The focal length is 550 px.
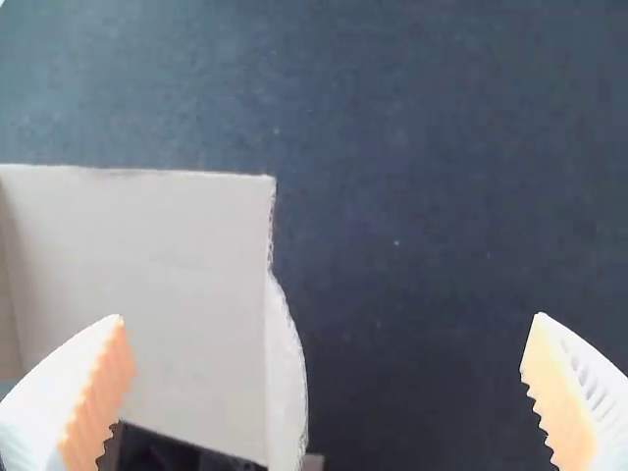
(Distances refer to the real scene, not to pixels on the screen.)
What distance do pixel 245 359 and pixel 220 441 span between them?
0.050 m

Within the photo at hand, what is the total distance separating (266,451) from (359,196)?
199mm

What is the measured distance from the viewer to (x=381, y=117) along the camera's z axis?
1.273 ft

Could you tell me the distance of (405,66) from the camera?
399mm

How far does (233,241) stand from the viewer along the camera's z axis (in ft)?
0.682

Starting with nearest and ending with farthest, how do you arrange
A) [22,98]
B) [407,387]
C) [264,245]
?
[264,245] → [407,387] → [22,98]

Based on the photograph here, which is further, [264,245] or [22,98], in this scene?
[22,98]

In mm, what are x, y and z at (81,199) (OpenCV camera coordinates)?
(-109, -22, 223)

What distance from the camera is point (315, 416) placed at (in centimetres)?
32.7

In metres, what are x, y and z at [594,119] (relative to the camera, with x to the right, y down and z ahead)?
(0.209, -0.098, 0.355)

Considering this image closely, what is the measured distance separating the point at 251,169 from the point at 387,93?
11.7 cm

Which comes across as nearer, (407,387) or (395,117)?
(407,387)

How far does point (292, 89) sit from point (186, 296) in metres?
0.242

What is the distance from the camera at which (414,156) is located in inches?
14.68

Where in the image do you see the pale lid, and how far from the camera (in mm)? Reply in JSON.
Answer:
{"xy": [147, 324], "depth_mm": 230}

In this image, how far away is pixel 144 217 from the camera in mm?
217

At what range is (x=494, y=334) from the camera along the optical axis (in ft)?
1.058

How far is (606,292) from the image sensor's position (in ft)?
1.029
